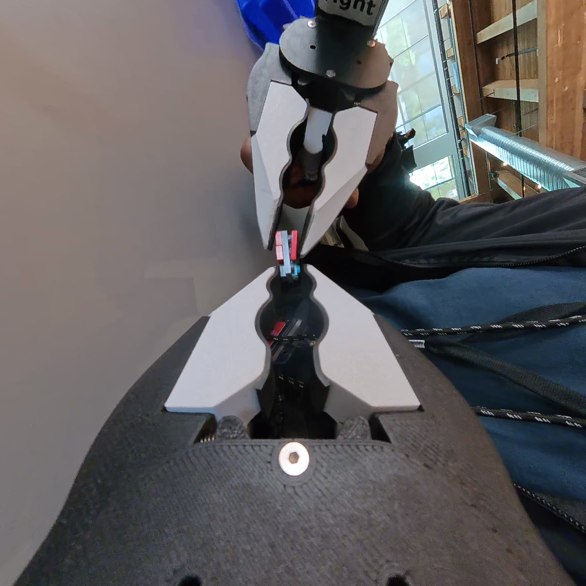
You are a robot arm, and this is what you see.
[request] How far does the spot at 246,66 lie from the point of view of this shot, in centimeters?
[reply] 28.9 centimeters.
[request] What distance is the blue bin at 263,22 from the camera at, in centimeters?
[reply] 31.6 centimeters.
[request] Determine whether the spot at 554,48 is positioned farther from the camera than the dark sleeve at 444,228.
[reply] Yes.
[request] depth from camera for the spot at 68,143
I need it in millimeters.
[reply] 118 millimeters.
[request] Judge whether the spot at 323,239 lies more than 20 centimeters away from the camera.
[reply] Yes.
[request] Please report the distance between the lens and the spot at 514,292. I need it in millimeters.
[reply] 200 millimeters.
